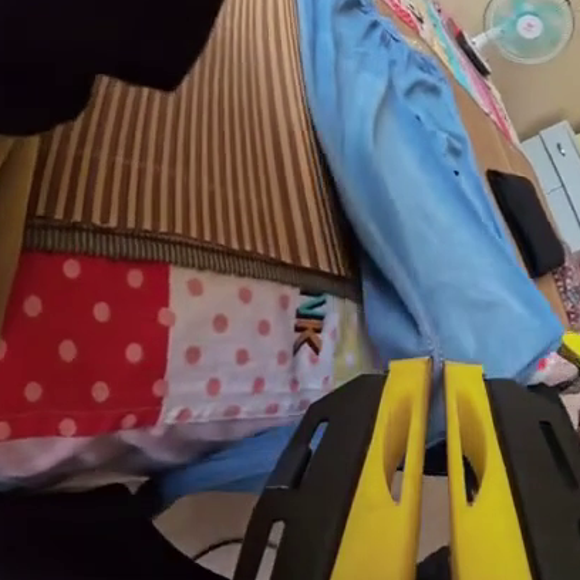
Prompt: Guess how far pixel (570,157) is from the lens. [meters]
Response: About 1.984m.

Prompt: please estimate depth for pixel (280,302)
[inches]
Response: About 9.2in.

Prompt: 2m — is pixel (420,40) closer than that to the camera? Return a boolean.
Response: True

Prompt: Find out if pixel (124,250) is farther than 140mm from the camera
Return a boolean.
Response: True

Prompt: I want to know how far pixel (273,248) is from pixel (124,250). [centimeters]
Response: About 8.9cm.

